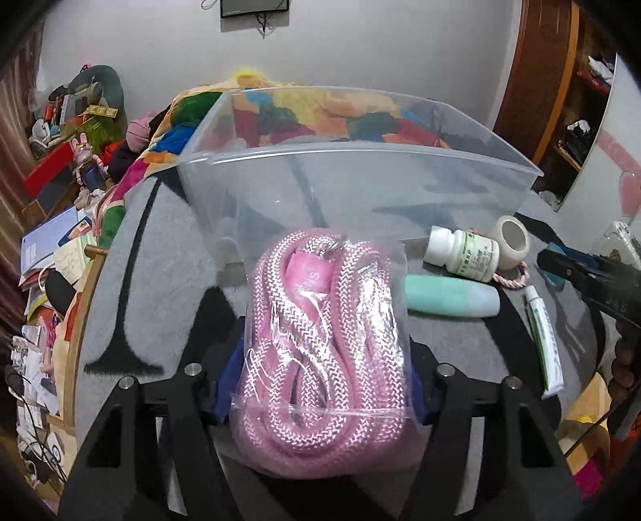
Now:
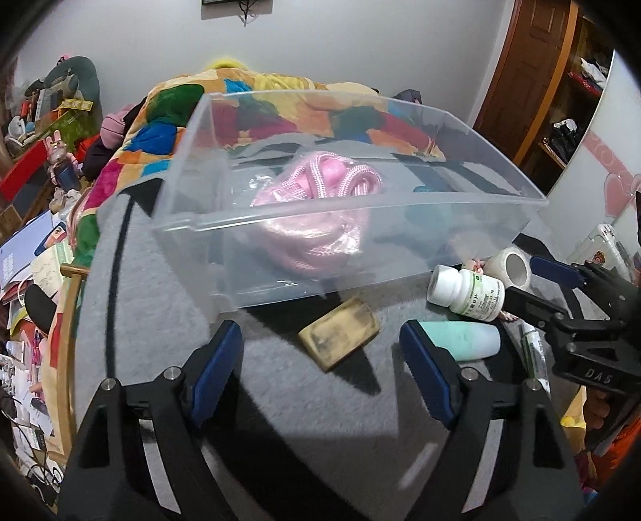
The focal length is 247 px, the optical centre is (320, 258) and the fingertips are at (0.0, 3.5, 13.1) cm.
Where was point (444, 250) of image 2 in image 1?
[443, 222]
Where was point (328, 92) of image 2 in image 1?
[345, 100]
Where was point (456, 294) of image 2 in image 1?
[450, 250]
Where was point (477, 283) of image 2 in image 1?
[469, 239]
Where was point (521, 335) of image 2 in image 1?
[524, 304]
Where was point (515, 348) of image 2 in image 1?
[519, 315]
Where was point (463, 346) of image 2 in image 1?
[458, 301]
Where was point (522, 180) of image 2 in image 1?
[519, 157]
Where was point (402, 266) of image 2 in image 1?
[400, 231]
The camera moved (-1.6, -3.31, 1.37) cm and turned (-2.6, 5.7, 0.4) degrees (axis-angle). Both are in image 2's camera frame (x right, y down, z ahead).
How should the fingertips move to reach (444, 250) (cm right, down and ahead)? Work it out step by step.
Same point in image 1: (443, 222)
Lens distortion: too large to triangulate
Depth by eye ≈ 14.3 cm
Right of the camera ≈ 7.9 cm
Down from the camera ≈ -0.5 cm
Offset = (right, down, depth) - fingertips = (7.9, -0.5, 14.3) - (0.0, 3.5, 13.1) = (7.9, -4.0, 1.2) cm
Is that point where the fingertips would close? no
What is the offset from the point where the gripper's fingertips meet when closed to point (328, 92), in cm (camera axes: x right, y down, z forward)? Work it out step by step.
Same point in image 1: (345, 100)
Lens distortion: too large to triangulate
Depth by eye ≈ 18.0 cm
Right of the camera ≈ 0.7 cm
Down from the camera ≈ -14.5 cm
Offset = (right, down, depth) - fingertips = (0.7, -14.5, 18.0) - (0.0, 3.5, 13.1) = (0.7, -18.0, 4.9) cm
Is that point where the fingertips would close? no
